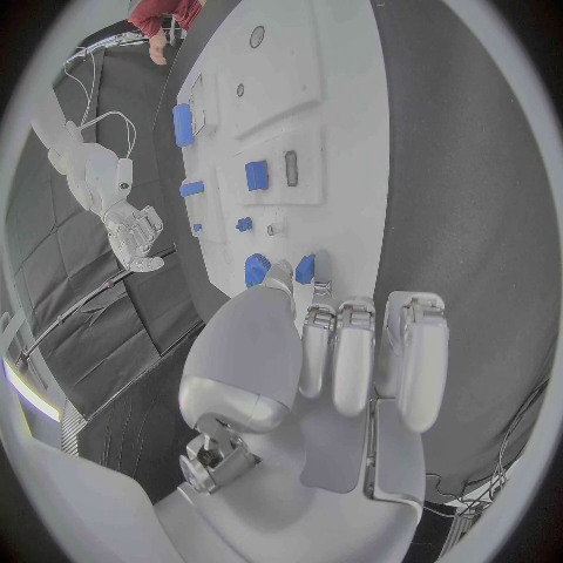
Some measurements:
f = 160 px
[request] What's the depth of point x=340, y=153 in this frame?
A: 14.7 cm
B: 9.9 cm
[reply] B
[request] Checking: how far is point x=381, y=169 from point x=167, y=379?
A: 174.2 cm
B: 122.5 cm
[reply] B
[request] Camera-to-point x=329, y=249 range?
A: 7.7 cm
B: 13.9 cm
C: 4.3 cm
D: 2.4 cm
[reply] B
